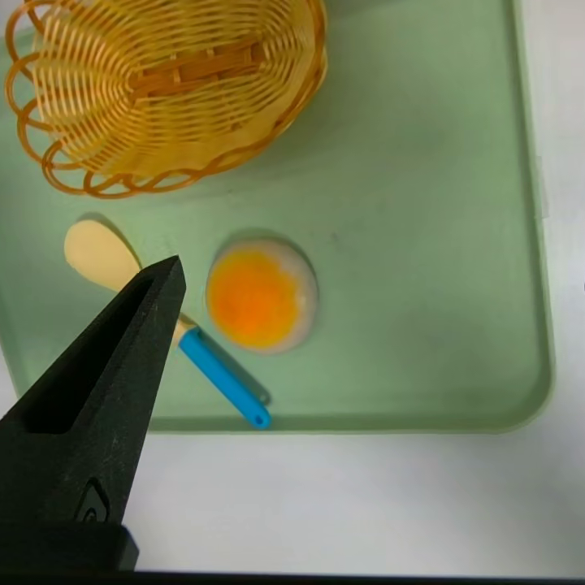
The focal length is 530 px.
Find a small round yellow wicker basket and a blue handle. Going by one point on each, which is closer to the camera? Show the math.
Small round yellow wicker basket: pixel (176, 80), depth ~ 28.9 cm
Blue handle: pixel (231, 387), depth ~ 32.4 cm
Depths: 28.9 < 32.4
Closer to the camera: small round yellow wicker basket
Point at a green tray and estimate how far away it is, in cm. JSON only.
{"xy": [389, 184], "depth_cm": 28.1}
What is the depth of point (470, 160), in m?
0.266
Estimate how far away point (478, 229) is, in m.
0.273
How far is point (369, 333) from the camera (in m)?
0.306
